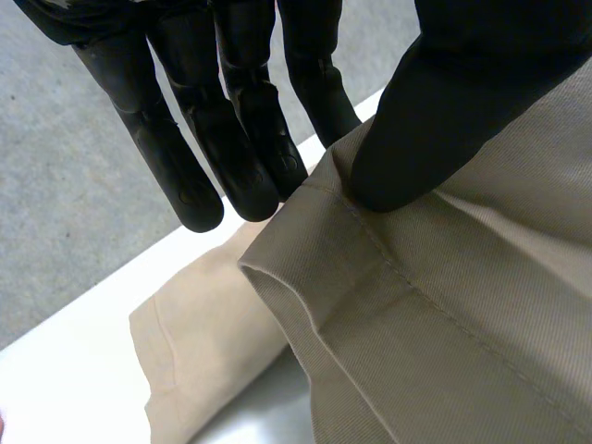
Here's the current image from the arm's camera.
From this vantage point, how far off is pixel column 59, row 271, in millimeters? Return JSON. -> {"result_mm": 628}
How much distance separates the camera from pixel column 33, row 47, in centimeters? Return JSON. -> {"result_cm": 56.1}
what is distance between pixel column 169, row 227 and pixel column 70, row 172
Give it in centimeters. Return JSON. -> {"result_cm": 19.0}
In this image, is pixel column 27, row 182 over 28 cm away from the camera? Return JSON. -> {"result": true}
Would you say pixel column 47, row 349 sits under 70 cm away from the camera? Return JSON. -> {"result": true}
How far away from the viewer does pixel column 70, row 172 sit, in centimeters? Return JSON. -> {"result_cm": 61.1}
